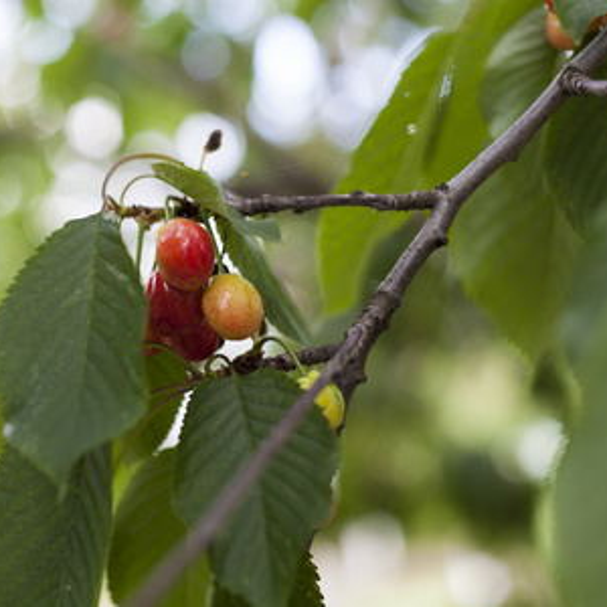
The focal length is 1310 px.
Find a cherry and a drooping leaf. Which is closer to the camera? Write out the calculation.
Cherry: pixel (185, 253), depth ≈ 35.6 cm
Drooping leaf: pixel (71, 347), depth ≈ 31.3 cm
Comparison: 31.3 < 35.6
Closer: drooping leaf
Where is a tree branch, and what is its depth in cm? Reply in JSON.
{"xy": [334, 201], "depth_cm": 35.7}
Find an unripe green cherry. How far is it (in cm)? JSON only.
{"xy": [233, 306], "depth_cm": 35.3}
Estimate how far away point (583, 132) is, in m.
0.382
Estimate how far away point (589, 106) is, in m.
0.382
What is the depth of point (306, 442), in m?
0.311
